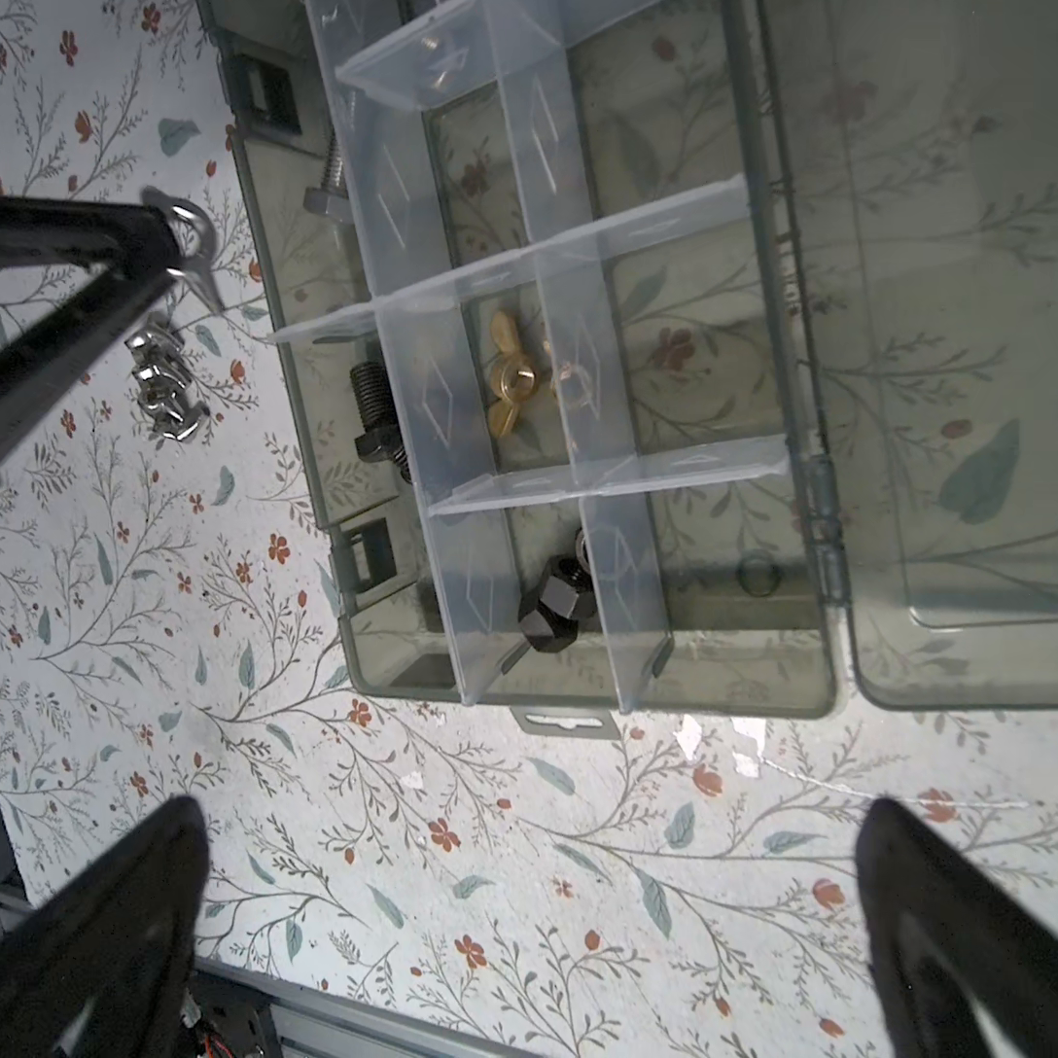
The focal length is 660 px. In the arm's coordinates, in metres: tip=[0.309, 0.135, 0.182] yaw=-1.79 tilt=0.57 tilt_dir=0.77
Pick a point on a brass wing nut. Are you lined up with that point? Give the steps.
Brass wing nut: at (510, 375)
Where the gripper would land: (747, 531)
Gap right in the image ~ -0.091 m
Gap up in the image ~ 0.053 m
Image right, in the arm's axes = (cos(yaw), sin(yaw)) = (cos(-1.79), sin(-1.79)) = (-0.217, -0.976)
Image up, in the arm's axes = (-sin(yaw), cos(yaw)) = (0.976, -0.217)
Move = gap right * image right + gap up * image up = -0.091 * (-0.217, -0.976) + 0.053 * (0.976, -0.217) = (0.071, 0.077) m
Goal = tip + move = (0.309, 0.135) + (0.071, 0.077) = (0.380, 0.212) m
Length of the move = sqrt(0.071**2 + 0.077**2) = 0.105 m
Lined up (within 0.02 m)? 0.105 >= 0.02, so no
